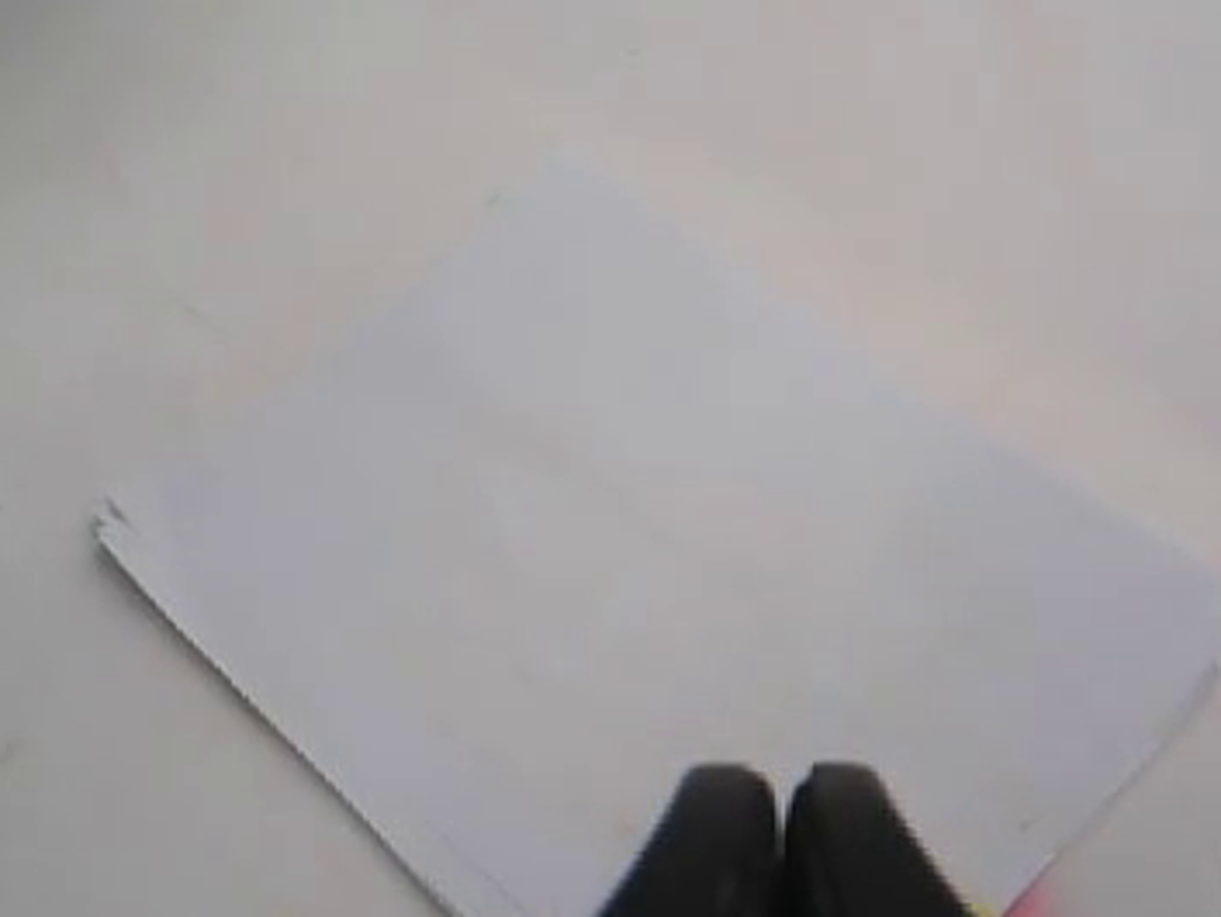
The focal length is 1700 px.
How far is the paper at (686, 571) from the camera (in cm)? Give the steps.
True size ≈ 22.4 cm
Opposite edges: (402, 856), (879, 379)
Apparent size = √((879 - 402)² + (856 - 379)²) = 675 px
Distance from the camera = focal length × true size / apparent size = 1700 × 22.4 / 675 = 56.4 cm
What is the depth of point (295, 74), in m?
0.713
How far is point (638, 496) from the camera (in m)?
0.573
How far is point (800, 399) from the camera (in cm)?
58.8
